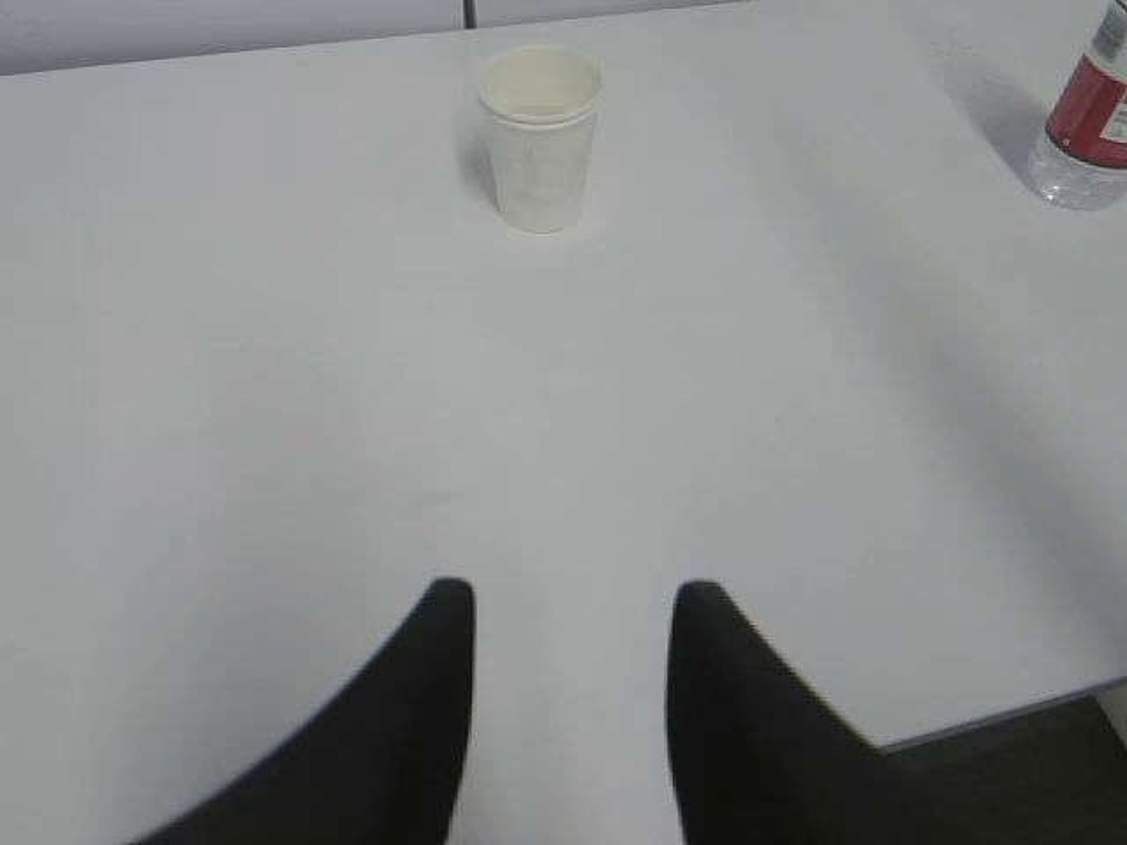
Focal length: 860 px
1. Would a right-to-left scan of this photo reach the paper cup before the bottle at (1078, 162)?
No.
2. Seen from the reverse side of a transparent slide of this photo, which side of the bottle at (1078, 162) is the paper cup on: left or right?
Right.
